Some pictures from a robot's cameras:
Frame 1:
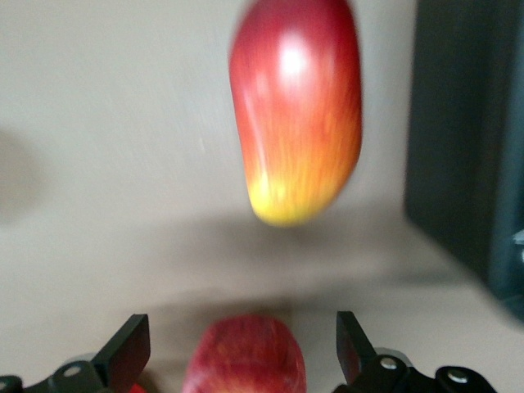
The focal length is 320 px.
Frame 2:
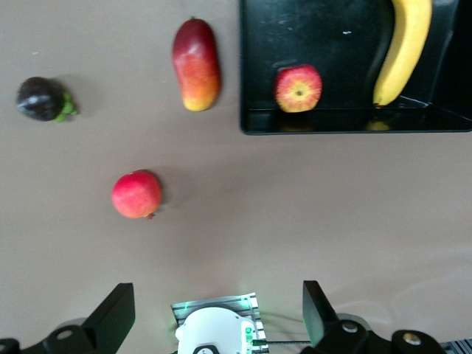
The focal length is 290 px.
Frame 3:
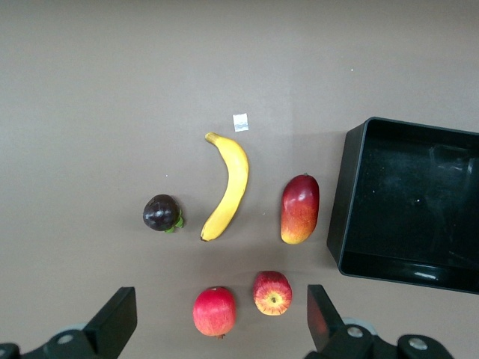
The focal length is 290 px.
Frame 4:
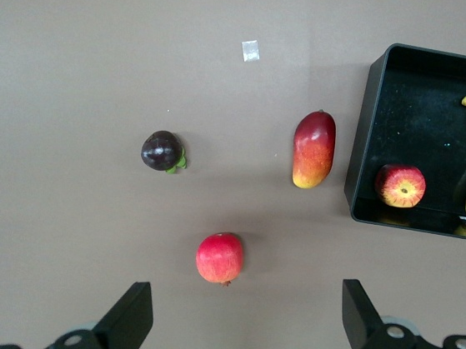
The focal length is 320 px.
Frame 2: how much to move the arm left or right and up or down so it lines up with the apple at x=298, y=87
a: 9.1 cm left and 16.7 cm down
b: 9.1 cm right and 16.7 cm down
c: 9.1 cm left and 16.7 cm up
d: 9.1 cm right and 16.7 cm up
d: 9.1 cm right and 16.7 cm up

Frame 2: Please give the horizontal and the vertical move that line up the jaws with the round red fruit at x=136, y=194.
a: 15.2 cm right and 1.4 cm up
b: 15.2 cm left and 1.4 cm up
b: 15.2 cm left and 1.4 cm up

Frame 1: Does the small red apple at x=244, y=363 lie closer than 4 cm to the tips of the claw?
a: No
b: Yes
b: Yes

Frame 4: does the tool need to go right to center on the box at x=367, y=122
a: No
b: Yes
b: Yes

